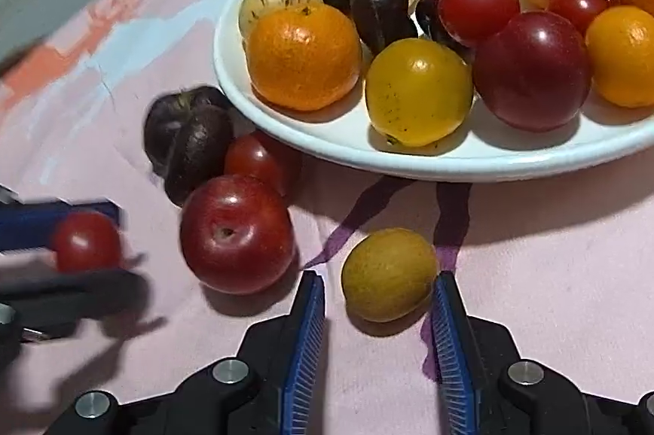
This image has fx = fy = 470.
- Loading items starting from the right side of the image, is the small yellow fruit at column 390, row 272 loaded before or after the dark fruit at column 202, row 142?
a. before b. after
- a.
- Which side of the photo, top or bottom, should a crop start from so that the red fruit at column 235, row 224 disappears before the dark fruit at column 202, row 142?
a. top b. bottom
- b.
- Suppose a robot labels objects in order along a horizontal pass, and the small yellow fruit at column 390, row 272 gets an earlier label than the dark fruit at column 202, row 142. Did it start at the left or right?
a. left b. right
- b.
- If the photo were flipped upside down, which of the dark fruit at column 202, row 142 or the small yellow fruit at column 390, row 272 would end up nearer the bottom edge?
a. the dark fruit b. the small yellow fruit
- a.
